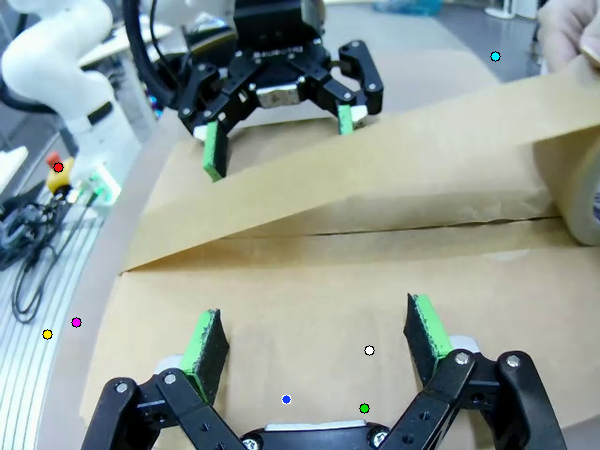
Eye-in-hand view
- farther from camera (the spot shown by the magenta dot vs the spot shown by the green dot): The spot shown by the magenta dot
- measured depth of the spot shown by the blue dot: 13.0 centimetres
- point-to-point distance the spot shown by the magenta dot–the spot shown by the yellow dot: 25.5 centimetres
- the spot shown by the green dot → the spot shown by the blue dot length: 3.2 centimetres
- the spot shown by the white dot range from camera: 14.0 centimetres
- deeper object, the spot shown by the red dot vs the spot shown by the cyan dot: The spot shown by the cyan dot
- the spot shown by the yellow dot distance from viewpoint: 44.5 centimetres
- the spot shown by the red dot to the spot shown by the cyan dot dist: 303.6 centimetres
